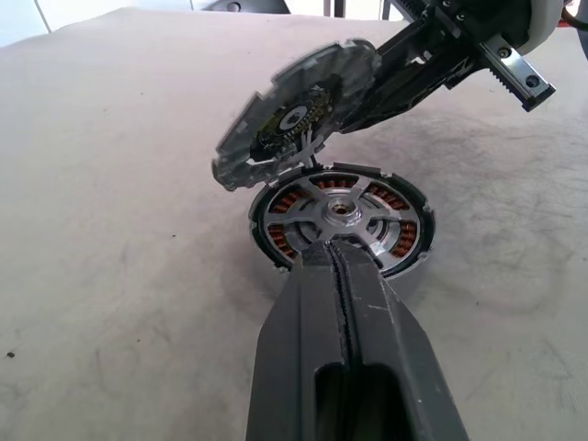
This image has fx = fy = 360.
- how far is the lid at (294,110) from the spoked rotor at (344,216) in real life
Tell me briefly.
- Around 6.0 centimetres, point to point.
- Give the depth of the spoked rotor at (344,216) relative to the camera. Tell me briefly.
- About 18.3 centimetres.
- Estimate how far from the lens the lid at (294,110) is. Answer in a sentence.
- It's about 15.2 centimetres away.
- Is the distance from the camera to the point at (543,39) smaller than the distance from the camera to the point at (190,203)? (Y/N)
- Y
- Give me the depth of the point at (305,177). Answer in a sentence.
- The point at (305,177) sits about 20.6 centimetres away.
